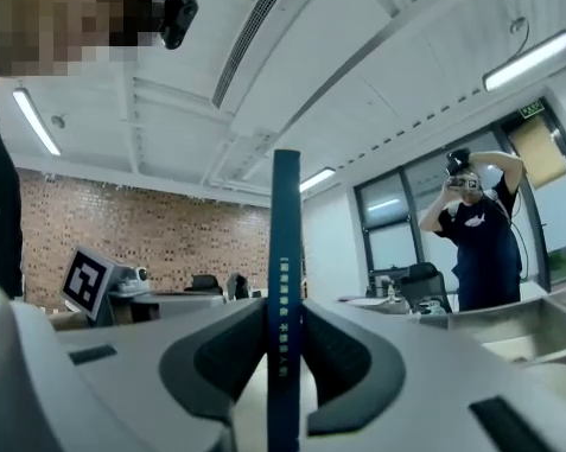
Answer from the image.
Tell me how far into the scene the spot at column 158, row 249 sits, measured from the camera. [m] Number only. 2.691
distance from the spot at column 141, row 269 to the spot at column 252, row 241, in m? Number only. 3.403
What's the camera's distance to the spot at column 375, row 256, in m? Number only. 3.026
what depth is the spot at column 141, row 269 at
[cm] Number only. 23.9
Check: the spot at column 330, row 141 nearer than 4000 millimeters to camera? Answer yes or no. Yes
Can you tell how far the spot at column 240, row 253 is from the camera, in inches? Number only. 135.1
